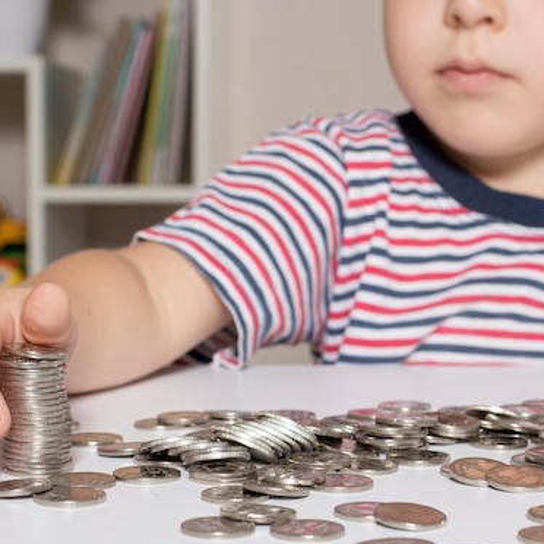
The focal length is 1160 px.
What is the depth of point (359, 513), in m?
0.516
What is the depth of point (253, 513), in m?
0.504
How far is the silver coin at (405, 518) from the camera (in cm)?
50.4
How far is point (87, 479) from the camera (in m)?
0.578
